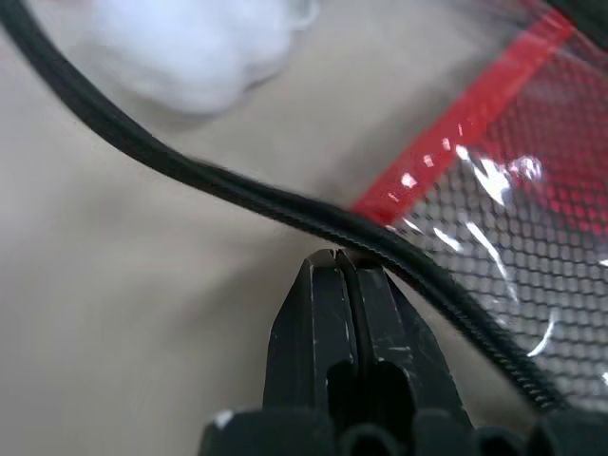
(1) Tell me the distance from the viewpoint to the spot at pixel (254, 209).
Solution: 0.081 m from the camera.
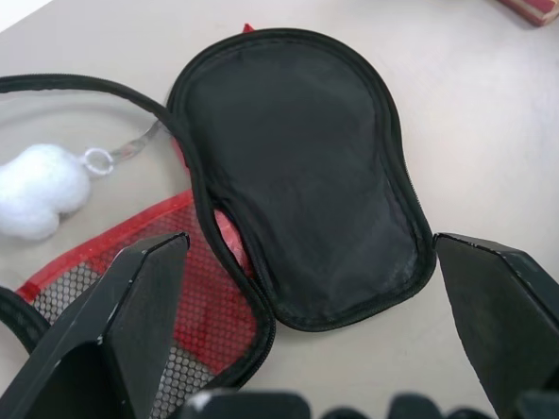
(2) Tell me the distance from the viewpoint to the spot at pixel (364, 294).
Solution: 0.225 m from the camera.
